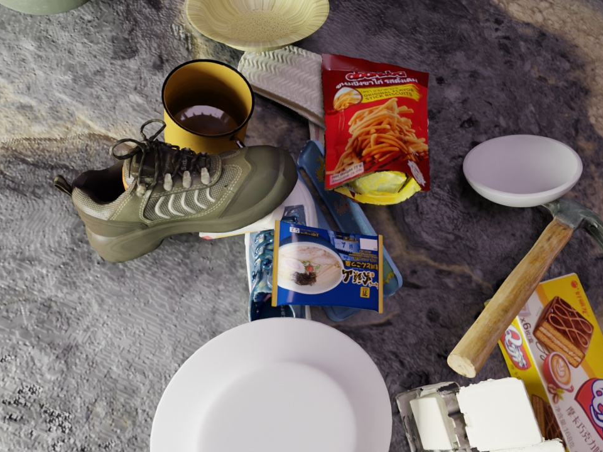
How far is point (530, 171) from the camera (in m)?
0.75
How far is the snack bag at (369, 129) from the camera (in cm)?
69.6
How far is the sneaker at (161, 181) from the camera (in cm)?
58.2
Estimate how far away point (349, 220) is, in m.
0.65
